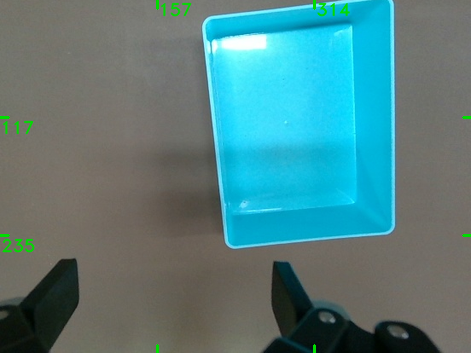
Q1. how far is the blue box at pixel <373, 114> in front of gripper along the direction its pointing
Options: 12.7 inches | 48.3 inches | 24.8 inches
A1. 12.7 inches

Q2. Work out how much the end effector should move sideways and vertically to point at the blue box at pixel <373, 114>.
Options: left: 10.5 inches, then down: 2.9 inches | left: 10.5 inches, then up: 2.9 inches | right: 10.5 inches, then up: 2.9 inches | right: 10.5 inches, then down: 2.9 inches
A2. right: 10.5 inches, then up: 2.9 inches

